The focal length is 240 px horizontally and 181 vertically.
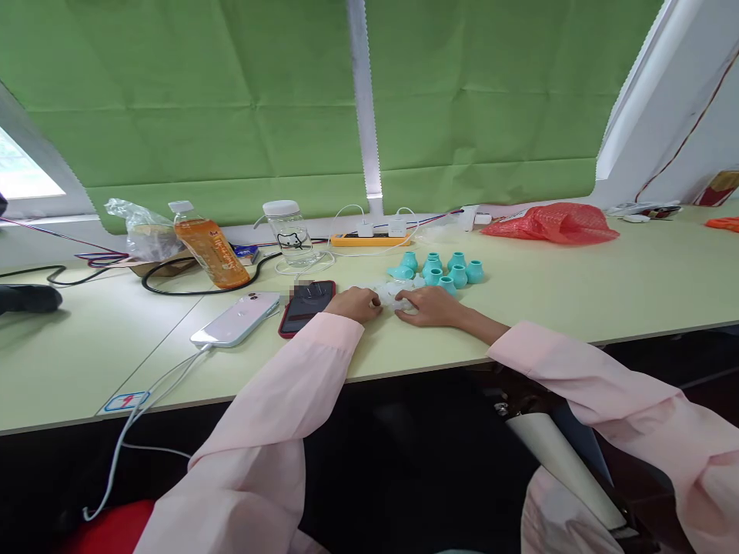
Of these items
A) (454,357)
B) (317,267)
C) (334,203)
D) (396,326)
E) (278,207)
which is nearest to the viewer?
(454,357)

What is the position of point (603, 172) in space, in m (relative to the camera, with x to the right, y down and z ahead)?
(0.738, -0.434, 0.733)

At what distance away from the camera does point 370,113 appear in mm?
602

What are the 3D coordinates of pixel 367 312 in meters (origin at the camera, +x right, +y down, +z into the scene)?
(-0.002, 0.066, 0.342)

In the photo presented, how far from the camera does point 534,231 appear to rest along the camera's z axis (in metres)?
0.600

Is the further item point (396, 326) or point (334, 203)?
point (334, 203)

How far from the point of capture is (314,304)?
42.0cm

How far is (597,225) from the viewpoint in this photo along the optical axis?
55.0 centimetres

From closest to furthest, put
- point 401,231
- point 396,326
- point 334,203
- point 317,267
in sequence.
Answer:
point 396,326 < point 317,267 < point 401,231 < point 334,203

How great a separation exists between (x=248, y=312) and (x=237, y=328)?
4.0 cm

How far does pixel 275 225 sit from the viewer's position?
52.1cm

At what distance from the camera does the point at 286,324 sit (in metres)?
0.380

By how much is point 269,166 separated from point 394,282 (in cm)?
51.9

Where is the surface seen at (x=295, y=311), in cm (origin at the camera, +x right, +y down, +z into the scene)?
(-11.9, 7.5, 40.4)

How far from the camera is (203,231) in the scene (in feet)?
1.438

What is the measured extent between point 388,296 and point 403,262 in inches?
4.55

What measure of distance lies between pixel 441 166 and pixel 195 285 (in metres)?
0.712

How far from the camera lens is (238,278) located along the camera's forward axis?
51.3 cm

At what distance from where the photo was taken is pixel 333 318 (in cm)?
30.6

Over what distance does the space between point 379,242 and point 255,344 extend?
430 millimetres

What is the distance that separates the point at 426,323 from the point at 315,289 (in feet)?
0.747

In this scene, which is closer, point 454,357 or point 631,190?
point 454,357

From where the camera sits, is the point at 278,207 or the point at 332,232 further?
the point at 332,232
